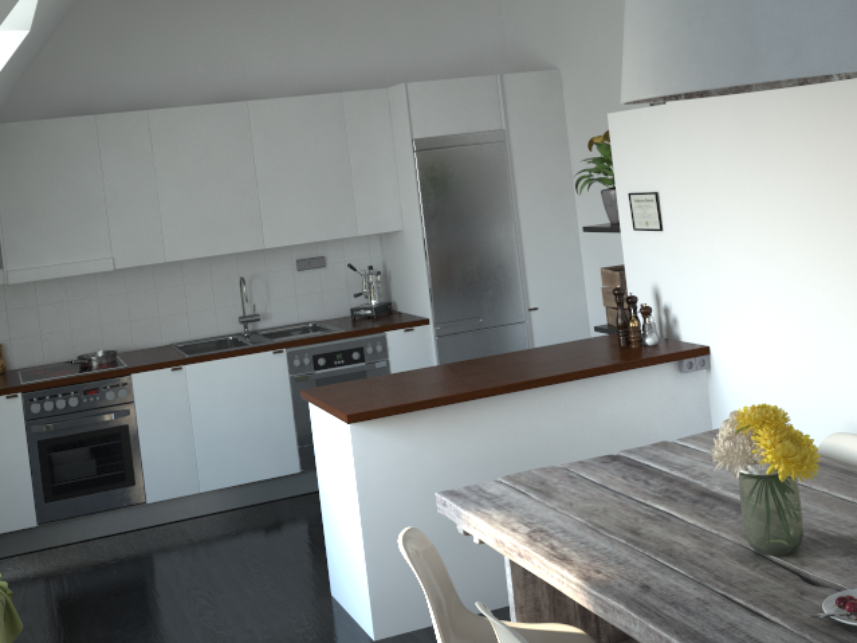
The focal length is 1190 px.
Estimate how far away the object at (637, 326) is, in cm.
544.5
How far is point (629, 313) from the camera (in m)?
5.497
